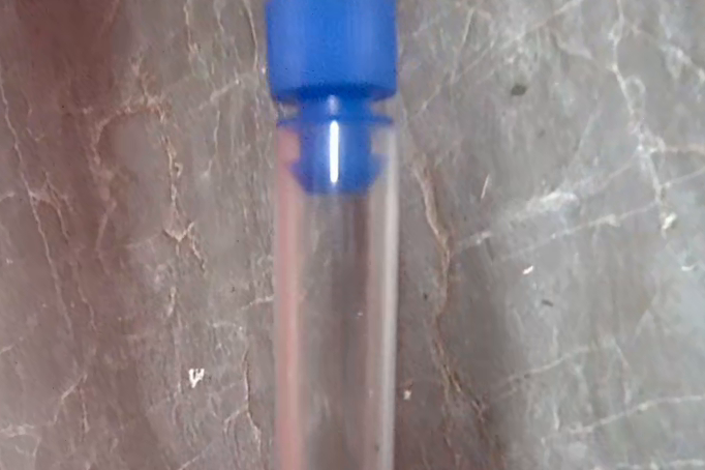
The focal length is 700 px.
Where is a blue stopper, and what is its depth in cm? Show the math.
Pixel: (332, 22)
Edges: (267, 42), (396, 38)
Span in pixels = √((396 - 267)² + (42 - 38)²) = 129 px
Real span ≈ 1.4 cm
Distance = focal length · real span / span in pixels = 700 · 1.4 / 129 = 7.6 cm
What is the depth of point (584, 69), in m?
0.117
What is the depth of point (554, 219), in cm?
12.2
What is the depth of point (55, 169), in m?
0.198
